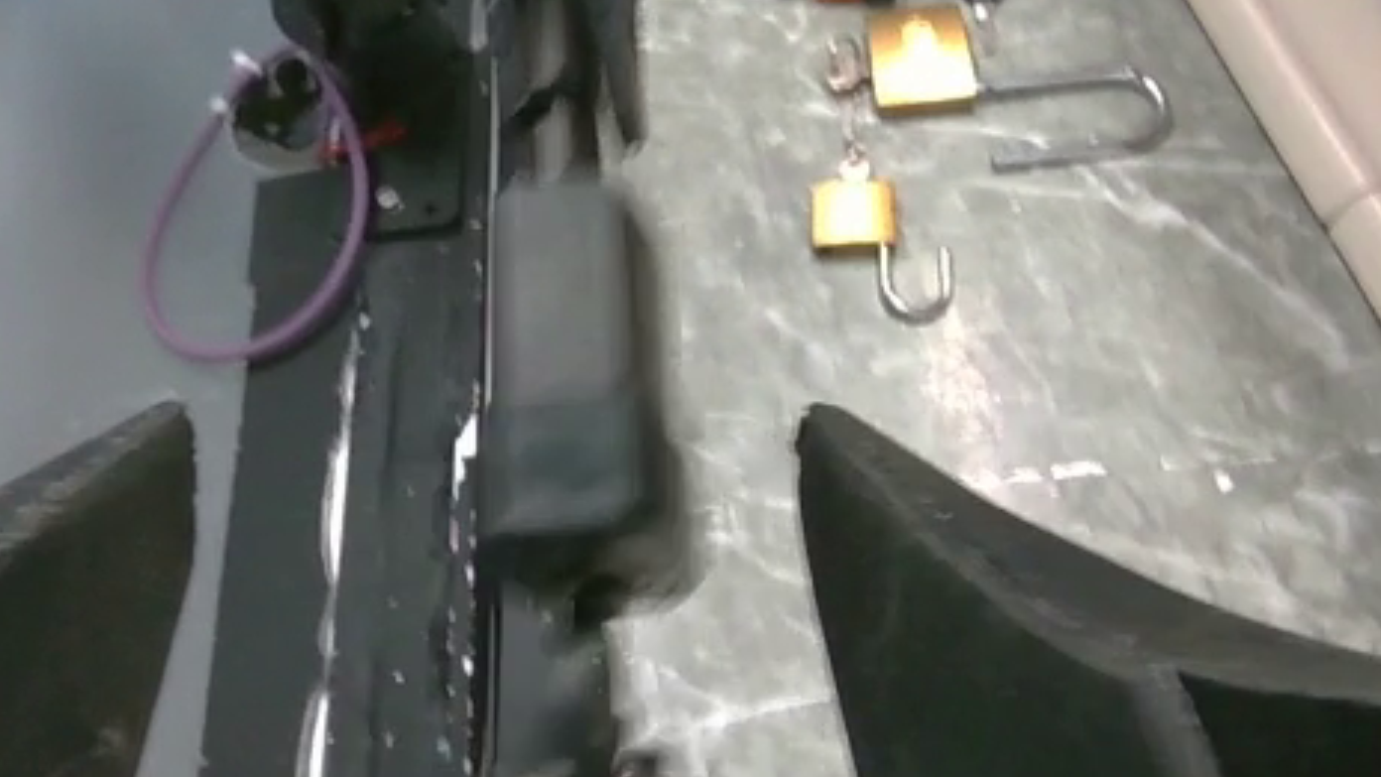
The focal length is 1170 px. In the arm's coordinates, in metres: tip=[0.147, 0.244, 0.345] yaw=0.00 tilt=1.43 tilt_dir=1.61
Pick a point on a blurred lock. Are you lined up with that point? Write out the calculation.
Blurred lock: pixel (566, 340)
Going straight down, the gripper lands at: (494, 433)
Gap right in the picture ≈ 0.011 m
Gap up in the picture ≈ 0.008 m
Picture right, in the arm's axes = (cos(yaw), sin(yaw)) = (cos(0.00), sin(0.00)) = (1.000, 0.000)
Picture up, in the arm's axes = (-sin(yaw), cos(yaw)) = (0.000, 1.000)
Move = gap right × picture right + gap up × picture up = 0.011 × (1.000, 0.000) + 0.008 × (0.000, 1.000) = (0.011, 0.008) m
Target = tip + move = (0.147, 0.244) + (0.011, 0.008) = (0.158, 0.252) m
Length of the move = √(0.011² + 0.008²) = 0.014 m
Lined up (within 0.02 m)? 0.014 < 0.02, so yes
